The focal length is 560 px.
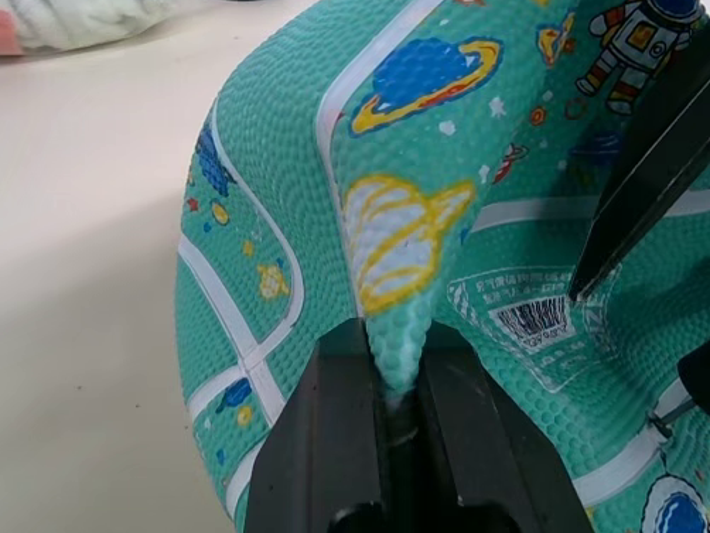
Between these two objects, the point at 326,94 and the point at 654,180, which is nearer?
the point at 326,94

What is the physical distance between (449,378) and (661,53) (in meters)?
0.110

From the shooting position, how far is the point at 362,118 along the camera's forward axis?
87 mm

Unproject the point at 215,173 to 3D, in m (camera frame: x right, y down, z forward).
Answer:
(-0.033, -0.022, 0.132)

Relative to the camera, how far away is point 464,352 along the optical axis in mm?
76

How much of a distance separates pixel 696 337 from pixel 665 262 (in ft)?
0.072

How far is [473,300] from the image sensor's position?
0.141 meters

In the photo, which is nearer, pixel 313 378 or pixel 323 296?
pixel 313 378

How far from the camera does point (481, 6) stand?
9.5cm

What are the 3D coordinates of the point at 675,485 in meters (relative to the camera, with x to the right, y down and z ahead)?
(0.072, 0.050, 0.127)

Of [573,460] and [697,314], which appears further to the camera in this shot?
[697,314]

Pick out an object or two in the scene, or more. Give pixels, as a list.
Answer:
- ball (470, 222)

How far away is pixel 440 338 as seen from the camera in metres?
0.079

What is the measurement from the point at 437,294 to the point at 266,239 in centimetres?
5.5

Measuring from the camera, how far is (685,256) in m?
0.160

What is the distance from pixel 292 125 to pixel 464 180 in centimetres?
3.6

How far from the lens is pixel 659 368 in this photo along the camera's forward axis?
15.0 cm

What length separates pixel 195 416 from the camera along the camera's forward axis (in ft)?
0.431
